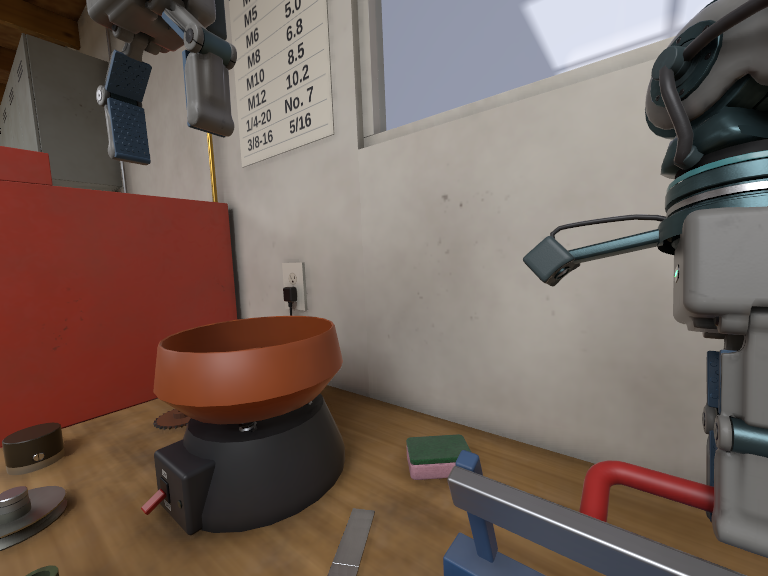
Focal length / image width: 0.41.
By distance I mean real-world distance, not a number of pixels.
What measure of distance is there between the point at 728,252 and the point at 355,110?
730mm

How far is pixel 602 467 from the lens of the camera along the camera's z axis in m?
0.184

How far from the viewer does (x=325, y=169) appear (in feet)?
2.658

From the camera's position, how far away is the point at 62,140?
1523 millimetres

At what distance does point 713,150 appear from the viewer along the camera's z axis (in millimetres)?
164

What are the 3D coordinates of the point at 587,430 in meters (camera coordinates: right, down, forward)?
(0.316, 0.222, 0.520)

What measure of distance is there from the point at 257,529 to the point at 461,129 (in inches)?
26.66

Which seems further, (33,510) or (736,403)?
(33,510)

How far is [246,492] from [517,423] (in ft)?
1.442

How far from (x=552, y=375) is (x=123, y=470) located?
719 millimetres

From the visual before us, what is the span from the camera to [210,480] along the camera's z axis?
16.68 inches

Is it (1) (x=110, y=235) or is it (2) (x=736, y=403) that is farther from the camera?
(1) (x=110, y=235)

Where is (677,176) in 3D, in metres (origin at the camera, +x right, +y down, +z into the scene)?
(0.162, -0.062, 0.185)

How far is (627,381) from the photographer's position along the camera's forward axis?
48.2cm

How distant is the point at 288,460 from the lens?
0.447 meters

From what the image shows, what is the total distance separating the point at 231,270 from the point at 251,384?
77.1 centimetres

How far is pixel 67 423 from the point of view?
2.544 ft

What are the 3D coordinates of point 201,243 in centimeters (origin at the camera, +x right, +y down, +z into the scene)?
(-54.6, -13.3, 100.1)

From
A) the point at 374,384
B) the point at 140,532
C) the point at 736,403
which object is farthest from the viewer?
the point at 374,384

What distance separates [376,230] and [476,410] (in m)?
0.418

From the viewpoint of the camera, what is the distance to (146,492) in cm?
49.3

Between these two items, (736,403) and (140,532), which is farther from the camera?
(140,532)

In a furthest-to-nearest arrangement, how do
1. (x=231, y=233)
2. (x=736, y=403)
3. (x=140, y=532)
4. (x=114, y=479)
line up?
1. (x=231, y=233)
2. (x=114, y=479)
3. (x=140, y=532)
4. (x=736, y=403)
